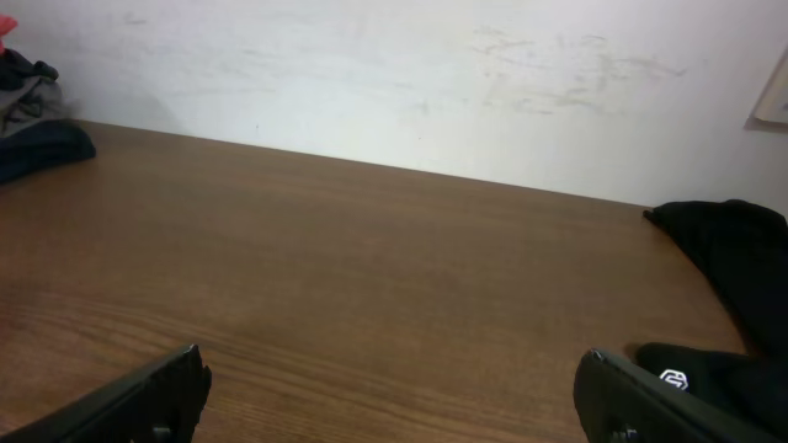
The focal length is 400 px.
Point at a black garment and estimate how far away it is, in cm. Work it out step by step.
Position in the image: (53, 143)
Edges: (35, 125), (47, 166)
Size in pixels = sqrt((47 - 35)^2 + (166 - 125)^2) = 43 px
Physical size ≈ 5.6 cm
Depth = focal length * physical size / size in pixels = 400 * 5.6 / 43 = 52.1 cm
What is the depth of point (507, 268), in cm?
41.8
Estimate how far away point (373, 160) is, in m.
0.636
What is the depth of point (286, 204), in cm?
49.9
